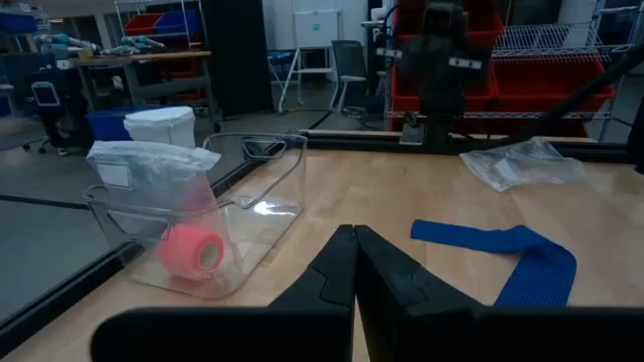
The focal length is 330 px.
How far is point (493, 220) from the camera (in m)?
0.45
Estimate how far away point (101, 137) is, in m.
2.81
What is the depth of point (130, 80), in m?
3.08
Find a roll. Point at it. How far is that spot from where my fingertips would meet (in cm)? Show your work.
Where the fingertips would meet: pixel (354, 240), depth ≈ 11.0 cm
Roll: pixel (191, 245), depth ≈ 32.4 cm
Forward = object depth − fingertip depth = 32.4 − 11.0 = 21.4 cm
Right of the fingertips ≈ -14.2 cm
Down from the fingertips ≈ 4.3 cm
Straight-line distance = √(forward² + right² + down²) = √(21.4² + (-14.2)² + 4.3²) = 26.0 cm
